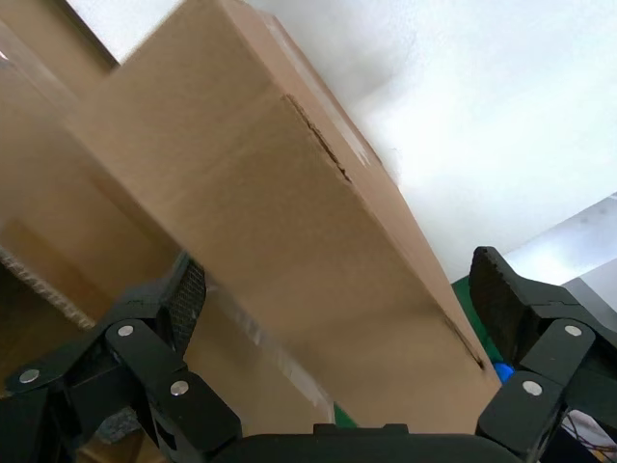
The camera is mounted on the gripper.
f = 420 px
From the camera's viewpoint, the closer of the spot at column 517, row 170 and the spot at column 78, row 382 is the spot at column 78, row 382.
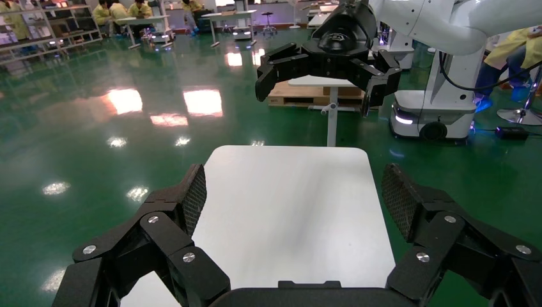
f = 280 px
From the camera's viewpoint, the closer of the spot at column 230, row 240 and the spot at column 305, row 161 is the spot at column 230, row 240.
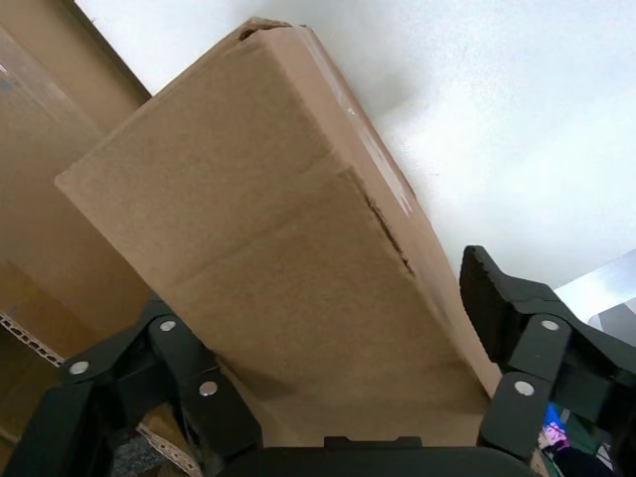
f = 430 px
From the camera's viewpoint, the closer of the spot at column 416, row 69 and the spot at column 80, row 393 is the spot at column 80, row 393.
